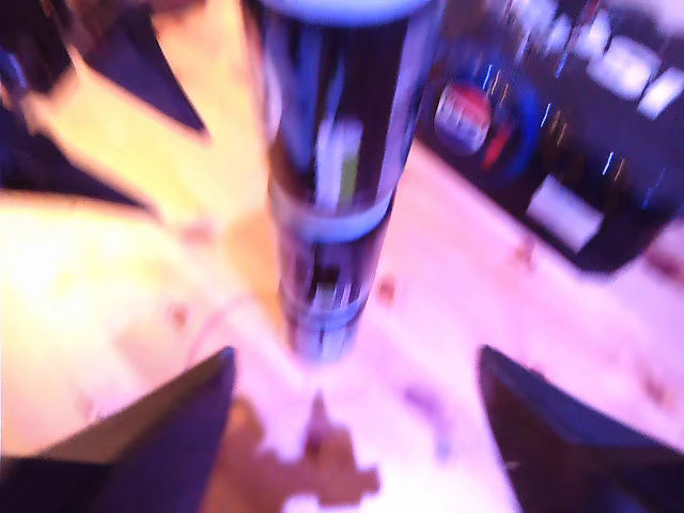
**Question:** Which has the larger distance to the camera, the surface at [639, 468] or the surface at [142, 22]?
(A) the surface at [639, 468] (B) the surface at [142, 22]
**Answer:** B

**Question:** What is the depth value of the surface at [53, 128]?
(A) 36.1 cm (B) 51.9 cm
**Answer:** B

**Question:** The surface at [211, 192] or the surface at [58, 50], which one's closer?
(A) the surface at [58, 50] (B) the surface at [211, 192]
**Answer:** A

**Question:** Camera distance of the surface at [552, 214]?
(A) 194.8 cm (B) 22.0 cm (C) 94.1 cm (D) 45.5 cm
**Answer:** D

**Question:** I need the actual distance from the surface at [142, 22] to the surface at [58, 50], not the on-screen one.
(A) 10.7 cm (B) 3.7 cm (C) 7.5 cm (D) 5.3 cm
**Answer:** D

